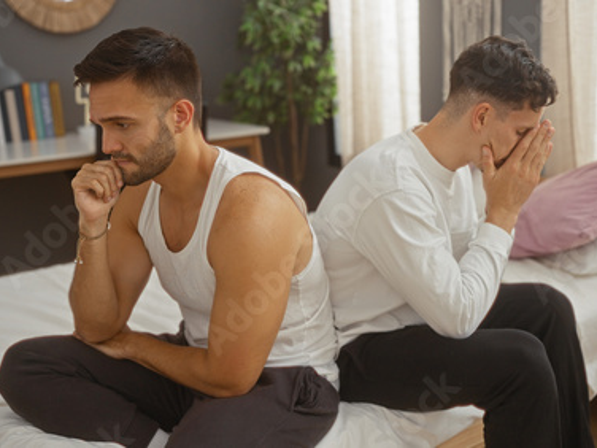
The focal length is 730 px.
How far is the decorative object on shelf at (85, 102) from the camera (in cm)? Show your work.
Edge pixels: (81, 84), (87, 138)
Physical span ≈ 24.6 cm
Apparent span = √((87 − 81)² + (138 − 84)²) = 54 px
Depth = focal length × physical span / apparent span = 730 × 24.6 / 54 = 332.6 cm
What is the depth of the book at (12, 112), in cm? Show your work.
Edge pixels: (8, 88), (16, 143)
Physical span ≈ 23.4 cm
Apparent span = √((16 − 8)² + (143 − 88)²) = 56 px
Depth = focal length × physical span / apparent span = 730 × 23.4 / 56 = 305.0 cm
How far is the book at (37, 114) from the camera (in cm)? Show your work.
Edge pixels: (32, 82), (42, 139)
Physical span ≈ 24.9 cm
Apparent span = √((42 − 32)² + (139 − 82)²) = 58 px
Depth = focal length × physical span / apparent span = 730 × 24.9 / 58 = 313.4 cm
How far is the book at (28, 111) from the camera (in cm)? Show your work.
Edge pixels: (25, 82), (33, 140)
Physical span ≈ 25.3 cm
Apparent span = √((33 − 25)² + (140 − 82)²) = 59 px
Depth = focal length × physical span / apparent span = 730 × 25.3 / 59 = 313.0 cm
